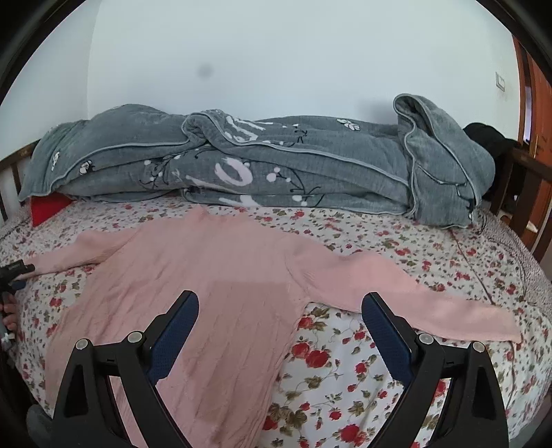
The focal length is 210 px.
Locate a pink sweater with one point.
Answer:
[214, 276]

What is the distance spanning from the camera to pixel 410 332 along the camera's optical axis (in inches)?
2.78

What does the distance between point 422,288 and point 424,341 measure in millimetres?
263

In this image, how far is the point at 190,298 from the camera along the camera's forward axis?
0.331ft

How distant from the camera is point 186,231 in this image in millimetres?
398

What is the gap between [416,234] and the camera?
0.432 metres

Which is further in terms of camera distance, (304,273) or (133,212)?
(133,212)

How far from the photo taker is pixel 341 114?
693 millimetres

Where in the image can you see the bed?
[380, 362]

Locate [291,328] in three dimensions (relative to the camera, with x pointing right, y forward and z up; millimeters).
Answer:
(12, 222, -104)

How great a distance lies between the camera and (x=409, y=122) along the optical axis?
0.471m

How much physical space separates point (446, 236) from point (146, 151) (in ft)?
2.754

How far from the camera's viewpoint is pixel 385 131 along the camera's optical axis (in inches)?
25.22

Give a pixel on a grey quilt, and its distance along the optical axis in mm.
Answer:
(276,165), 488 mm

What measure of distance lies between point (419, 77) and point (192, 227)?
98.5cm

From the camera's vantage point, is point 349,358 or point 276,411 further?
point 349,358

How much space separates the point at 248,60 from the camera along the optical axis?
59.6 cm

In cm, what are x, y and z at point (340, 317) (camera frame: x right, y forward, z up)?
(7.4, 23.9, -10.1)

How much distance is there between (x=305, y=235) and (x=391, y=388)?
31.6cm
